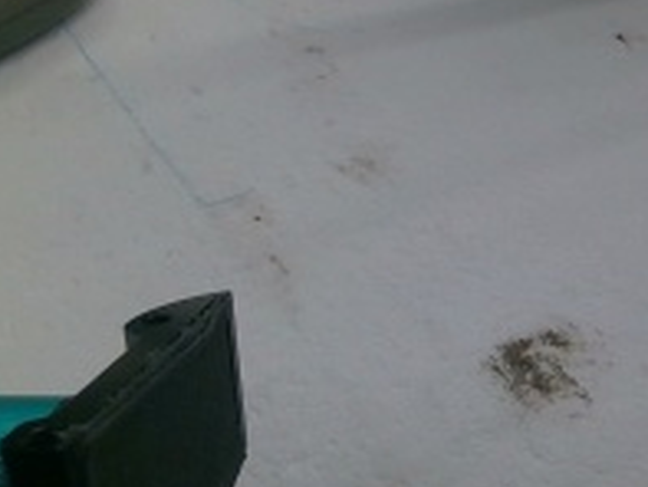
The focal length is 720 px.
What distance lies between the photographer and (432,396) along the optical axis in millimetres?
149

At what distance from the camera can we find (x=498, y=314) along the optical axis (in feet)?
0.541

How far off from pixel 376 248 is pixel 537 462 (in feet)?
0.216

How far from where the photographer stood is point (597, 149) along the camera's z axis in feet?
0.691

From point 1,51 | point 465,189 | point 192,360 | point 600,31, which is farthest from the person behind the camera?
point 600,31

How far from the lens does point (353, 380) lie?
5.96 inches

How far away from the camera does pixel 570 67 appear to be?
0.791ft

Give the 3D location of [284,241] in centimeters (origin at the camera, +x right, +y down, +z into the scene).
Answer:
(-0.9, 0.0, 17.8)

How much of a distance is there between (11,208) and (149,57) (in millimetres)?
68

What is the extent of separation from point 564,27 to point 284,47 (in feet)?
0.343

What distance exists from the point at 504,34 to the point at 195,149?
0.396 feet

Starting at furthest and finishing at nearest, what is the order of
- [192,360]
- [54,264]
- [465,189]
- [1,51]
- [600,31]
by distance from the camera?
1. [600,31]
2. [1,51]
3. [465,189]
4. [54,264]
5. [192,360]

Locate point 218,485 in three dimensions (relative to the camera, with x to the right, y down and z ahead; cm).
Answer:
(-1.3, 3.0, 9.1)

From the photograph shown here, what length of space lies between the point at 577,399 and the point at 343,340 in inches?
2.10

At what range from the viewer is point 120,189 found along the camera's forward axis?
18.8cm

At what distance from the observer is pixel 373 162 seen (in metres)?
0.200

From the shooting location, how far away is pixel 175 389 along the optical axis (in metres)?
0.081

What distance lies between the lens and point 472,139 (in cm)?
21.0

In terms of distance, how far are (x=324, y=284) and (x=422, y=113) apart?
7.5 centimetres

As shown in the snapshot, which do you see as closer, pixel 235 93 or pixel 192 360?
pixel 192 360

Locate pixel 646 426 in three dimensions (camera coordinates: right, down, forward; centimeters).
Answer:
(7.1, 4.0, 14.5)

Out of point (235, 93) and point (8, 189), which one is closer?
point (8, 189)

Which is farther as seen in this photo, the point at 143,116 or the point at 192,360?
the point at 143,116
